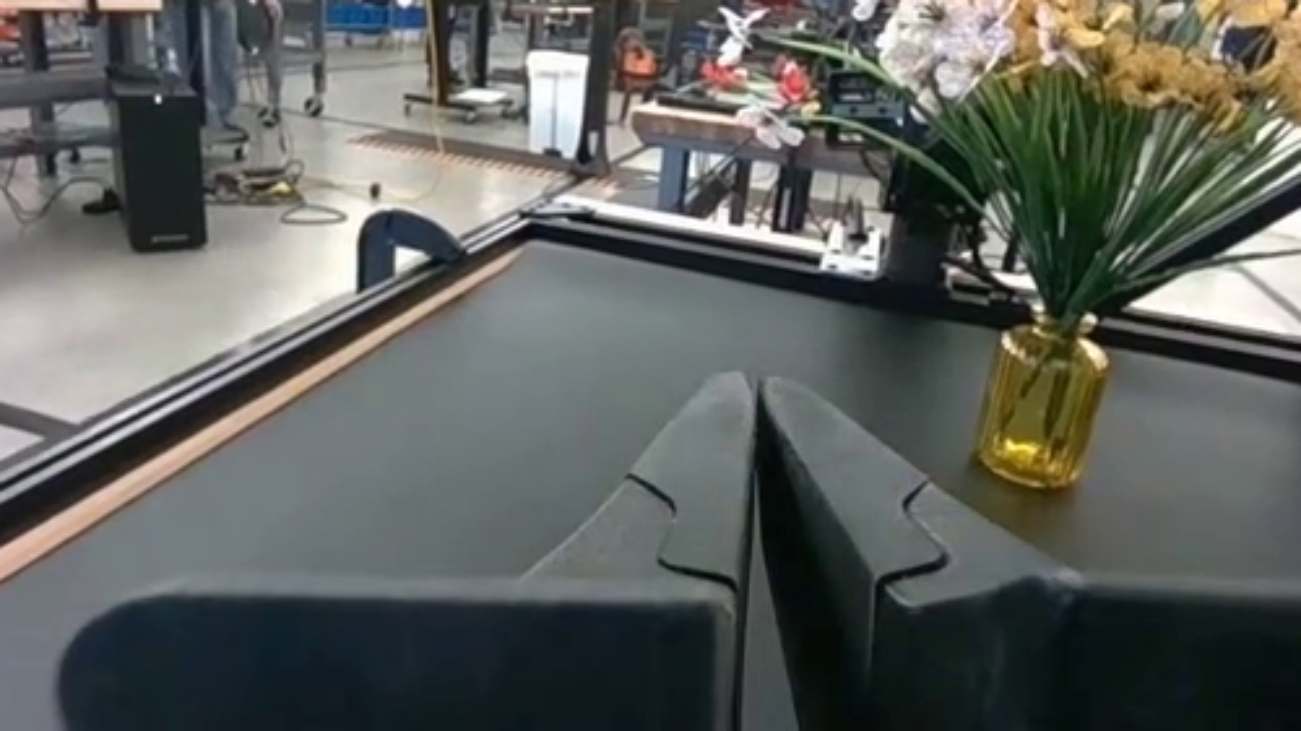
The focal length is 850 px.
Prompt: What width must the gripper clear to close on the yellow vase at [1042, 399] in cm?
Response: Approximately 6.0 centimeters.

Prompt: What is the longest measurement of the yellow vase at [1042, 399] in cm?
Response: Approximately 9.5 centimeters.

